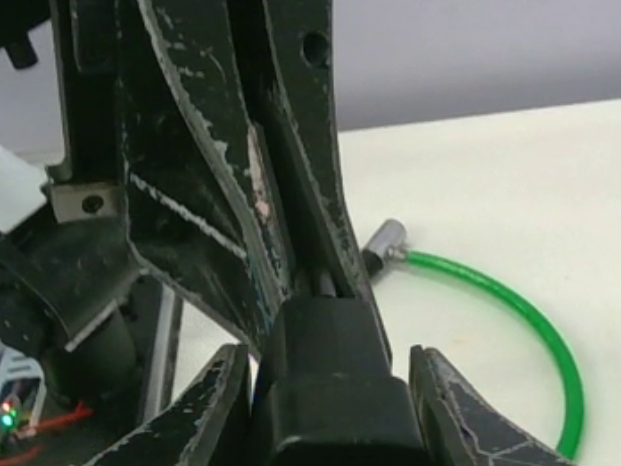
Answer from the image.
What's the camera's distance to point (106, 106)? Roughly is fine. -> 8 in
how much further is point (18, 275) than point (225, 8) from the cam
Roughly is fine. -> 10 in
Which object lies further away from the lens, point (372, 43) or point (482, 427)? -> Point (372, 43)
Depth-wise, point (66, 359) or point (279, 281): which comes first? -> Point (279, 281)
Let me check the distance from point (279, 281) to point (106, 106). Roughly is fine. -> 3 in
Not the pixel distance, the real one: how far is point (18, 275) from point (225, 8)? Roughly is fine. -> 12 in
